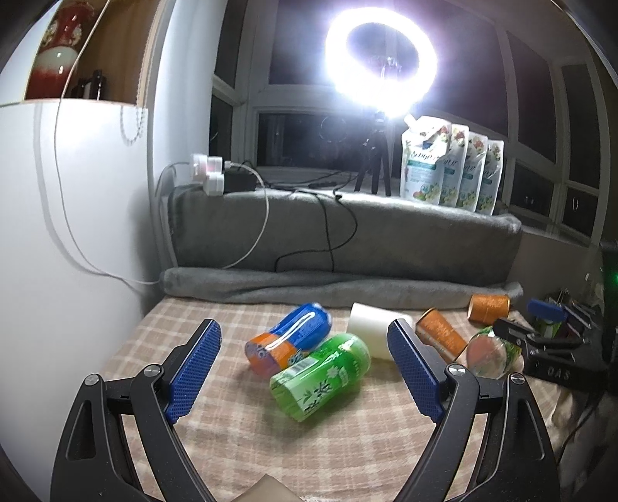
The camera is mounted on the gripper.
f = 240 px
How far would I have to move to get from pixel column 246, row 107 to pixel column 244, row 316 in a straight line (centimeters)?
98.9 centimeters.
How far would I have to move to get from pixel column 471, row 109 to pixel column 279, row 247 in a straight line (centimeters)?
134.6 centimeters.
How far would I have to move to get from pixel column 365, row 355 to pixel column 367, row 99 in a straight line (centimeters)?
47.6 centimeters.
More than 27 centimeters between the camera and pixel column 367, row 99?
Yep.
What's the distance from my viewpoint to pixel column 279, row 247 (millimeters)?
439 millimeters.
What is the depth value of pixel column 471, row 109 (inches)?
35.1 inches.
